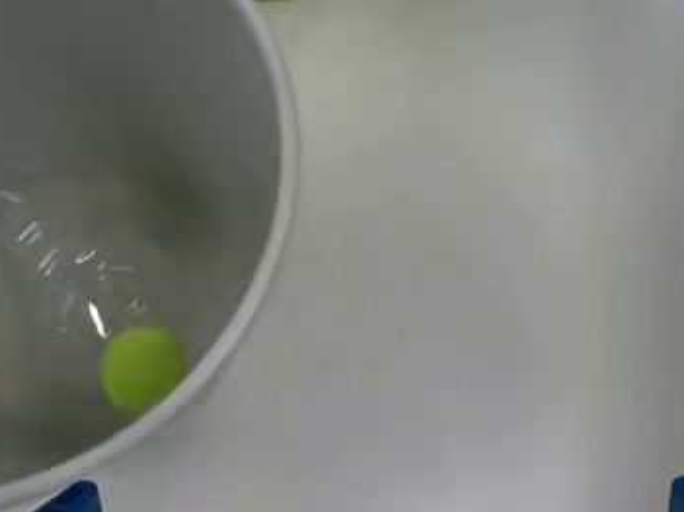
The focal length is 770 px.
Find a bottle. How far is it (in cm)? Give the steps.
Pixel: (90, 304)
Opposite edges: (65, 184), (106, 418)
Span in the image = sqrt((106 - 65)^2 + (418 - 184)^2) = 238 px
Physical span ≈ 13.9 cm
Distance = focal length * physical span / span in the image = 770 * 13.9 / 238 = 45.0 cm
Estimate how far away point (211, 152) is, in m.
0.37
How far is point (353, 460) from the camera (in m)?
0.44
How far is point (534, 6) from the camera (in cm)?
52.8
